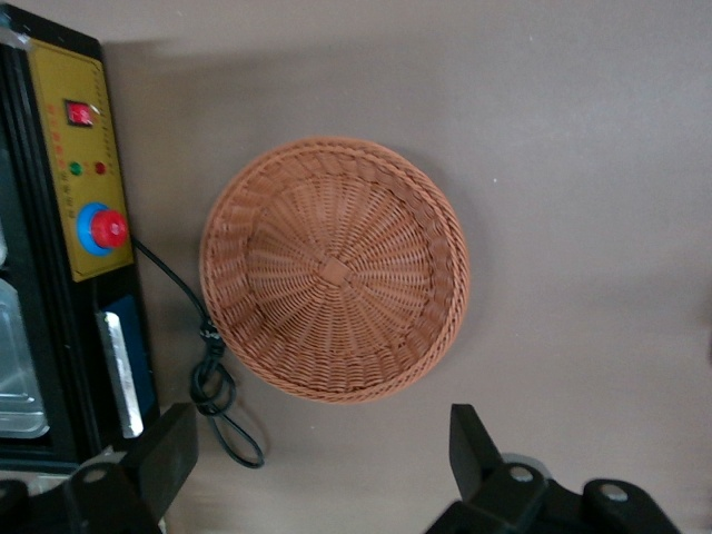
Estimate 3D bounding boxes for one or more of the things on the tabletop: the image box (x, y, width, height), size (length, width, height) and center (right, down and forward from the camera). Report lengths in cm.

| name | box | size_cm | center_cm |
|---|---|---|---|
| round wicker basket | [200, 138, 269, 265] | [28.1, 28.0, 5.7] | [-2.4, 0.7, 48.5] |

